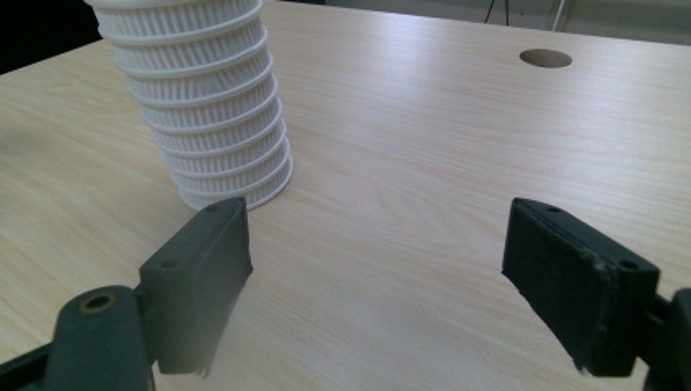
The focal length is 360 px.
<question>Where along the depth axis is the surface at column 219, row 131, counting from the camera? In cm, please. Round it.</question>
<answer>It's 18 centimetres away.</answer>
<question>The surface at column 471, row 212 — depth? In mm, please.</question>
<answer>The depth is 209 millimetres.</answer>
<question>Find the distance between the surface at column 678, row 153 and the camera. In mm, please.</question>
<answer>Maybe 238 millimetres.</answer>
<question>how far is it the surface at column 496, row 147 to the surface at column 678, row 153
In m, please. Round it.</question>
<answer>Around 0.12 metres, point to point.</answer>
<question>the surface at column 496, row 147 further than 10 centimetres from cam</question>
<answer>yes</answer>
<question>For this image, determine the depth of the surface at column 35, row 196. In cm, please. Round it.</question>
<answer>The surface at column 35, row 196 sits about 24 centimetres away.</answer>
